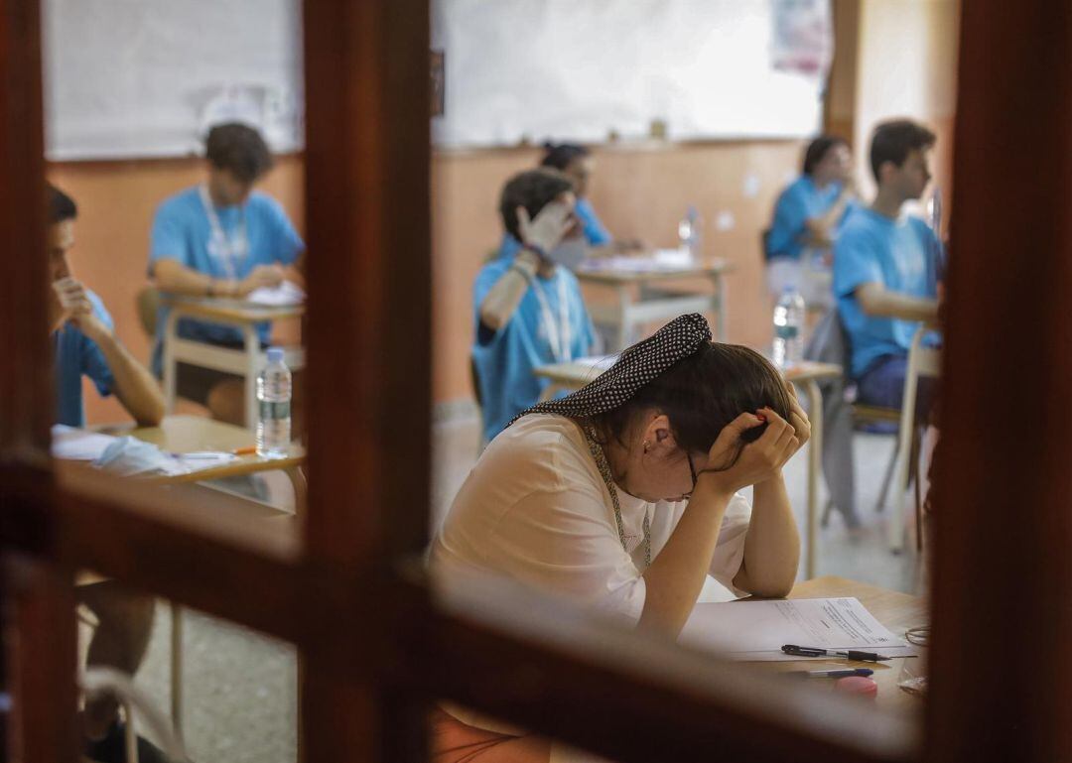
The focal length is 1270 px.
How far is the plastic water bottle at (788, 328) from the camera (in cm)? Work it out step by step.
Edge pixels: (790, 287), (787, 368)
Actual size ≈ 25.6 cm
Size in pixels = √((790 − 787)² + (368 − 287)²) = 81 px
Depth = focal length × actual size ÷ size in pixels = 1270 × 25.6 ÷ 81 = 401.4 cm
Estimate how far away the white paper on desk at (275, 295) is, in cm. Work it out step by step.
Edge pixels: (248, 301), (302, 289)
Actual size ≈ 17.9 cm
Size in pixels = √((302 − 248)² + (301 − 289)²) = 55 px
Depth = focal length × actual size ÷ size in pixels = 1270 × 17.9 ÷ 55 = 413.3 cm
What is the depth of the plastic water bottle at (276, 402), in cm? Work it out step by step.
Edge pixels: (273, 347), (273, 456)
Actual size ≈ 25.8 cm
Size in pixels = 456 − 347 = 109 px
Depth = focal length × actual size ÷ size in pixels = 1270 × 25.8 ÷ 109 = 300.6 cm
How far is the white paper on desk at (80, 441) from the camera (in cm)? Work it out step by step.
Edge pixels: (51, 431), (114, 442)
Actual size ≈ 12.5 cm
Size in pixels = √((114 − 51)² + (442 − 431)²) = 64 px
Depth = focal length × actual size ÷ size in pixels = 1270 × 12.5 ÷ 64 = 248.0 cm
